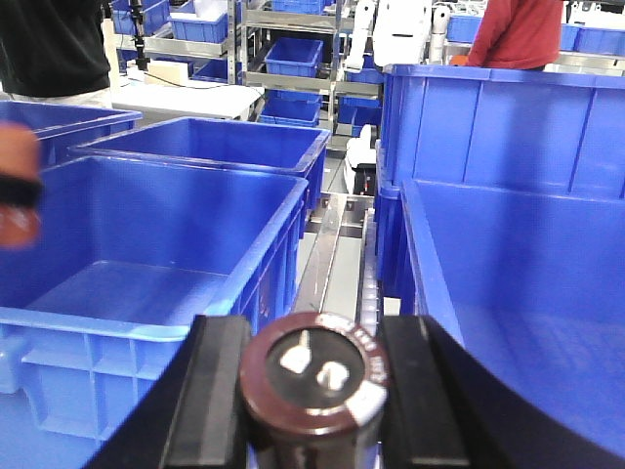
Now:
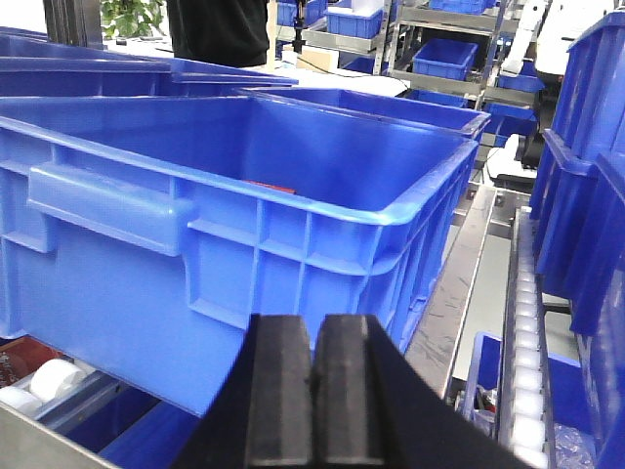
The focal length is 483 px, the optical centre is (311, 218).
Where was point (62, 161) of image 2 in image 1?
out of view
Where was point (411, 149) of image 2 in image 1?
[253, 192]
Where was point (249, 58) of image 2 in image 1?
[89, 82]
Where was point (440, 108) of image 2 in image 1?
[287, 129]
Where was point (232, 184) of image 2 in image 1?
[58, 322]
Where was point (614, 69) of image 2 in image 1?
[405, 111]
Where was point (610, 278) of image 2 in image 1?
[416, 294]
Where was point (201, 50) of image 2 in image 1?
[33, 79]
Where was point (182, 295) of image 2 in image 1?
[29, 418]
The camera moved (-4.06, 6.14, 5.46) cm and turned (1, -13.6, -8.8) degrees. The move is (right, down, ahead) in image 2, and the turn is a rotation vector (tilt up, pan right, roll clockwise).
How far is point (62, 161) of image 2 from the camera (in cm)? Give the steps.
In image 1: out of view, so can't triangulate
Depth ~ 28.5 cm
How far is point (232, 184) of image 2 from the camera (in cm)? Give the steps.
In image 1: (58, 322)
Lens distortion: small
With the camera's turn undone = (58, 322) rotated by (-1, 13.6, 8.8) degrees = (177, 293)
Parallax in y = 293 - 184 = 109 px
Pixels from centre = 293 - 218 = 75 px
Depth = (focal length * move down - pixels from centre * move ahead) / parallax = (483 * 6.14 - 75 * 5.46) / 109 = (2965.62 - 409.5) / 109 = 2556.12 / 109 = 23.5 cm
